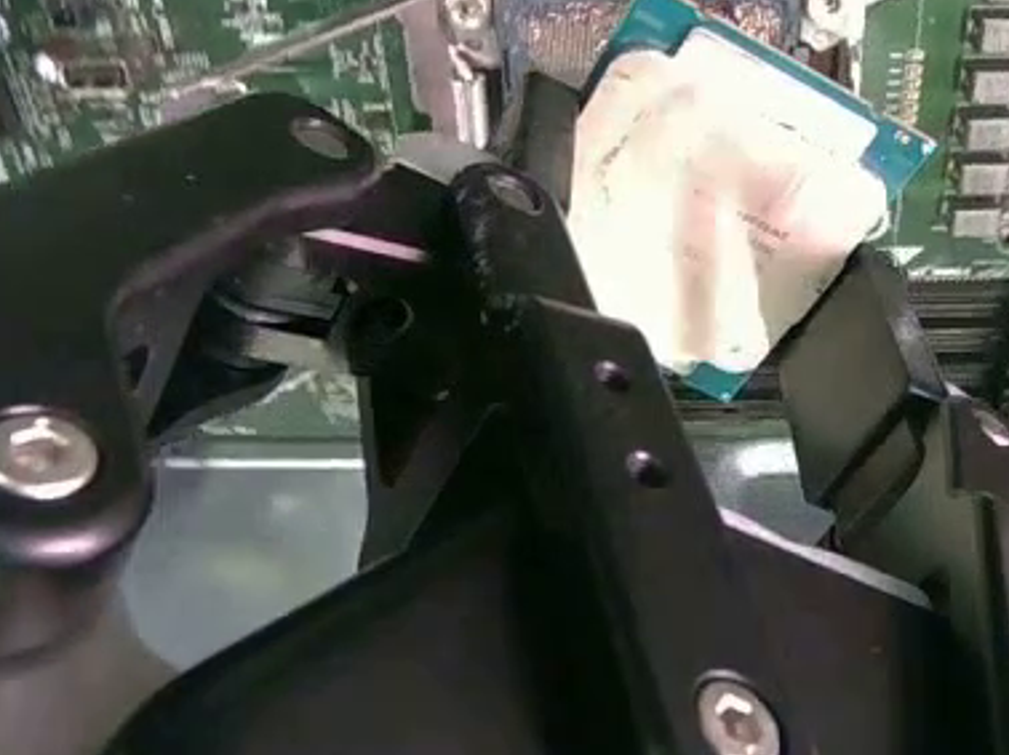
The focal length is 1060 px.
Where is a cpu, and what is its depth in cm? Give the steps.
Position in the image: (738, 209)
Edge pixels: (574, 124), (834, 276)
Size in the image = sqrt((834 - 574)**2 + (276 - 124)**2) = 301 px
Real size ~ 4.4 cm
Depth = focal length * real size / size in the image = 1060 * 4.4 / 301 = 15.5 cm
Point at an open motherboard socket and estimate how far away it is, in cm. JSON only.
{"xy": [575, 28], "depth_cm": 20.6}
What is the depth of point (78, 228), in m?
0.08
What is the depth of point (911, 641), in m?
0.09
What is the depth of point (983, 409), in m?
0.13
